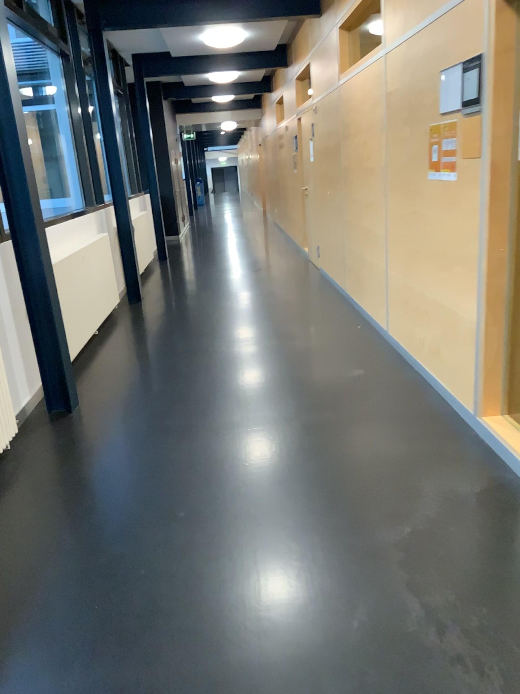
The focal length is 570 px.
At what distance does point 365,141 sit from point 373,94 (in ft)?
1.33

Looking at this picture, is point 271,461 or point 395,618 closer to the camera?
point 395,618

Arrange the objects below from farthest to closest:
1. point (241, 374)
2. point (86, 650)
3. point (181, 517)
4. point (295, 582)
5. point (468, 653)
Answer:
1. point (241, 374)
2. point (181, 517)
3. point (295, 582)
4. point (86, 650)
5. point (468, 653)

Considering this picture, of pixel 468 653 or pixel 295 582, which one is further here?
pixel 295 582

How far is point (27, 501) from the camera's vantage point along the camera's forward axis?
2631mm

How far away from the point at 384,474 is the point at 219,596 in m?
1.01

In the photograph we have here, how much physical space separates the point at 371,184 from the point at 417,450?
8.19ft

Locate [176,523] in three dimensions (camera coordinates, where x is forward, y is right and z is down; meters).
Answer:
(2.39, -0.35, 0.77)

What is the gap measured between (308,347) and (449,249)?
5.25ft

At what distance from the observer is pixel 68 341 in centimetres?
441

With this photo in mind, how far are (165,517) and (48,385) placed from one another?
5.14 feet

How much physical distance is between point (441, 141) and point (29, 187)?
2.36 m

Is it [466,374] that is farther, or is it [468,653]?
[466,374]

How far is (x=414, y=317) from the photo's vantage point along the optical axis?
12.5 feet

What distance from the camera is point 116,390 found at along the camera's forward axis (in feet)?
12.9

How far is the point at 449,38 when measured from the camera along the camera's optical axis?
2877 millimetres

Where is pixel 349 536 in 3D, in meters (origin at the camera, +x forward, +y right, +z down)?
(2.22, 0.35, 0.76)

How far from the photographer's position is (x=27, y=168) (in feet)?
11.0

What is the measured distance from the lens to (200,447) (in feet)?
9.96

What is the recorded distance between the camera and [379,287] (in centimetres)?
465

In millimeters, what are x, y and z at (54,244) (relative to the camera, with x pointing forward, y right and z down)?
(4449, -1586, -739)

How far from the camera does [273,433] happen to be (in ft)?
10.3

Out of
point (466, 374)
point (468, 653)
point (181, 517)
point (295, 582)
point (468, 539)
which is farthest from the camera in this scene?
point (466, 374)
